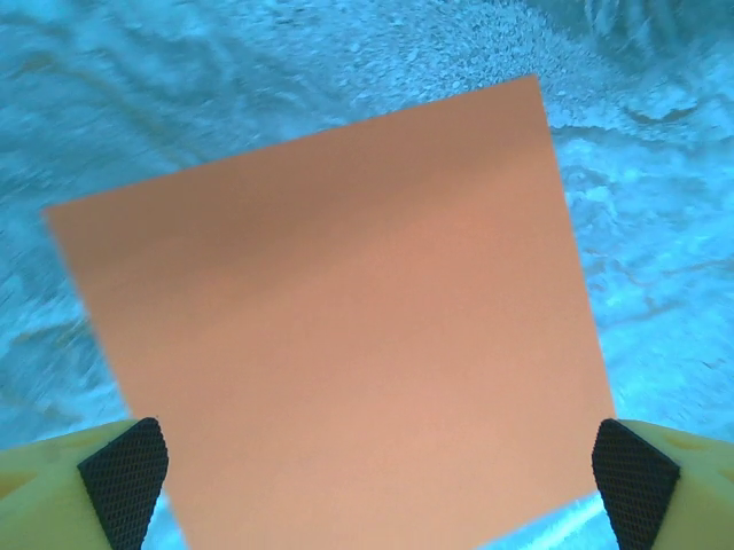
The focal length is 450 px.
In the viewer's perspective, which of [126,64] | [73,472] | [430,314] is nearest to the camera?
[73,472]

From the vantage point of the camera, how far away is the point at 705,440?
3.03 inches

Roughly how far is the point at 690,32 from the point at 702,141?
4.9cm

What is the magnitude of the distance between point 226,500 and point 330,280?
93 millimetres

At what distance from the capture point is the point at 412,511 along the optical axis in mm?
190

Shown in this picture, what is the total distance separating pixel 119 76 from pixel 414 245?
120 mm

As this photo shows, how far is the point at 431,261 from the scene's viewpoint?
0.599 ft

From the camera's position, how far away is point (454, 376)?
0.622 ft

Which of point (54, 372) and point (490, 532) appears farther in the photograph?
point (490, 532)

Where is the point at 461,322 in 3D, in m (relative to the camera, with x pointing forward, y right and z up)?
(0.188, 0.037, -0.020)

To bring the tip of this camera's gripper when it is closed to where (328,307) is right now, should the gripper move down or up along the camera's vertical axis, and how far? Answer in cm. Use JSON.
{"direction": "up", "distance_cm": 2.3}

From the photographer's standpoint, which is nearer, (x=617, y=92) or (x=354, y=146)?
(x=354, y=146)

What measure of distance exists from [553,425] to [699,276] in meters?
0.103

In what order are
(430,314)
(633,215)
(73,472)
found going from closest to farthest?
(73,472) → (430,314) → (633,215)

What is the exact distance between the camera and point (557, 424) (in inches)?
8.04

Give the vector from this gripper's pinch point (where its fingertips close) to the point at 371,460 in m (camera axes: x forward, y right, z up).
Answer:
(0.091, -0.002, -0.040)

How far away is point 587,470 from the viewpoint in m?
0.208

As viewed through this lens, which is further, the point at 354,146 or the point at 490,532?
the point at 490,532

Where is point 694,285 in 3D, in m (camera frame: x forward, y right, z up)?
(0.216, 0.156, -0.005)

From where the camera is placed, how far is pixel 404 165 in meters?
0.176

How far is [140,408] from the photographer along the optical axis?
16.1cm

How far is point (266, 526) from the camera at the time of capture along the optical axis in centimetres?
17.5

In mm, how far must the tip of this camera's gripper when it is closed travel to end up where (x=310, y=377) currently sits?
86

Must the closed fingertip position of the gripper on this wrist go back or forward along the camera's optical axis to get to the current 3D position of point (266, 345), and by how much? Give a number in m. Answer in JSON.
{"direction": "forward", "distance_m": 0.077}

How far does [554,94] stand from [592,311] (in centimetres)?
9.7

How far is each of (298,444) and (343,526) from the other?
41 mm

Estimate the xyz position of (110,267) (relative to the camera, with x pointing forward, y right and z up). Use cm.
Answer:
(15.4, -9.0, 0.3)
